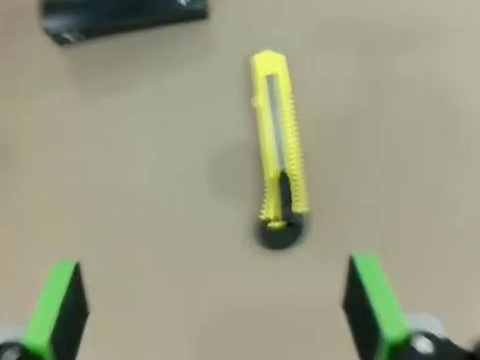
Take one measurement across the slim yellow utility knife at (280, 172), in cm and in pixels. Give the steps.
Actual size ≈ 14.6 cm
Opposite edges: (277, 52), (283, 247)
Size in pixels = sqrt((283 - 277)^2 + (247 - 52)^2) = 195 px
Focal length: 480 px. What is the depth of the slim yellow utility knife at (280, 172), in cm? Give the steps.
Depth = focal length * actual size / size in pixels = 480 * 14.6 / 195 = 35.9 cm
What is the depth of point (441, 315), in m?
0.362
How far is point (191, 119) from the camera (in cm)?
36.3
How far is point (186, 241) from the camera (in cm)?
36.8
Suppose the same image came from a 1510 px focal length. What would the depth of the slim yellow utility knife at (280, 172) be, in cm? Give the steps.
Depth = focal length * actual size / size in pixels = 1510 * 14.6 / 195 = 113.1 cm
